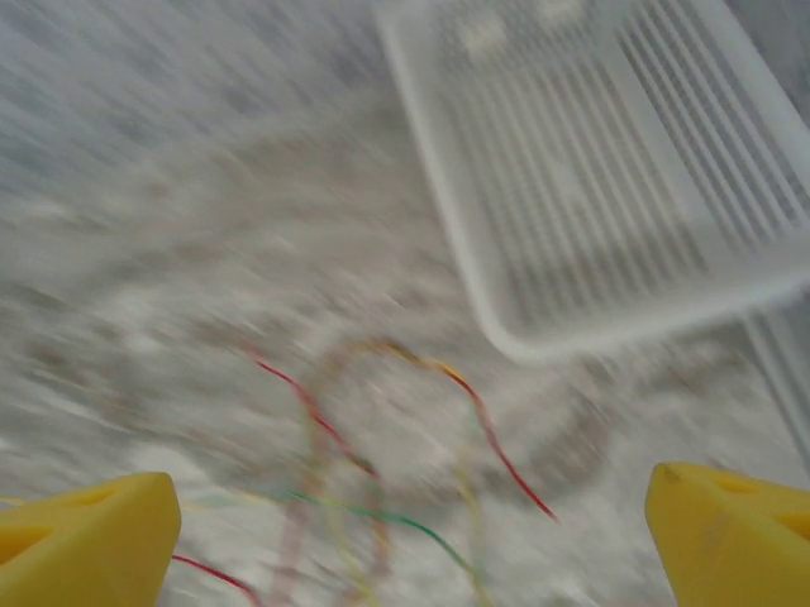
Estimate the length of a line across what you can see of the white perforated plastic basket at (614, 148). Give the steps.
Real size: about 26.4 cm
Edge pixels: (439, 201), (779, 87)
Size in pixels = sqrt((779 - 439)^2 + (201 - 87)^2) = 359 px
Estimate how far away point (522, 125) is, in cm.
48.9
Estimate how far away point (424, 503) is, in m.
0.397
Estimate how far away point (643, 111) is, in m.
0.476
